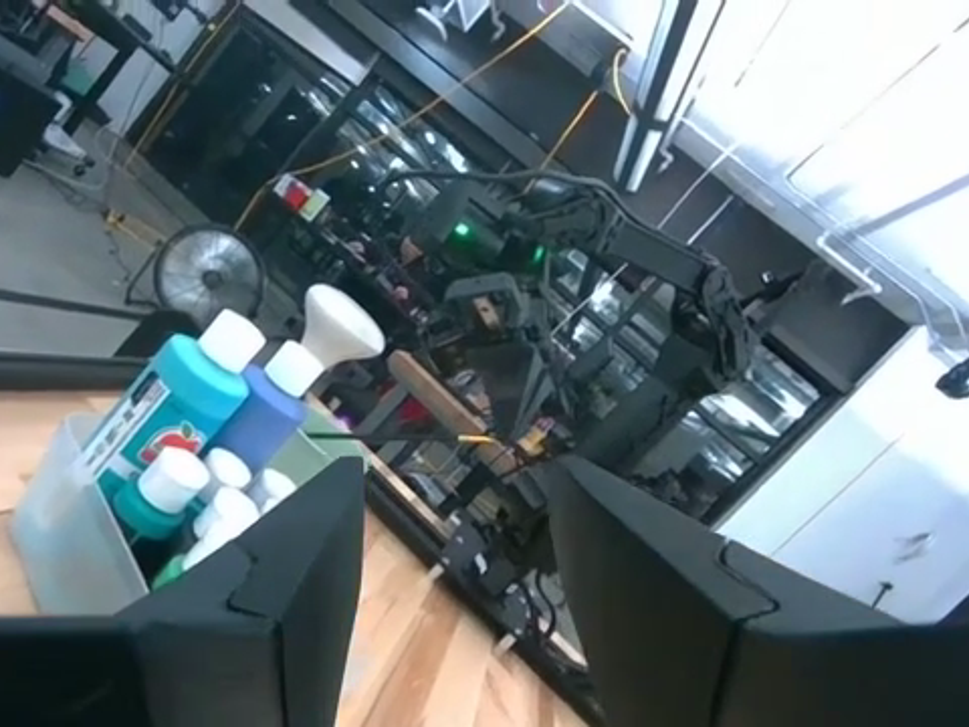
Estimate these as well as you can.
Which border of the image, right or left, is nearer to the bottle near (186,394)?
A: left B: right
-> A
If this photo were printed on thin paper and viewed from the back against a light, which side would the bottle near (186,394) be on, right or left?
A: right B: left
-> A
Is less or more of the cap near (231,342) found on the photo's left half than on its right half?
A: more B: less
-> A
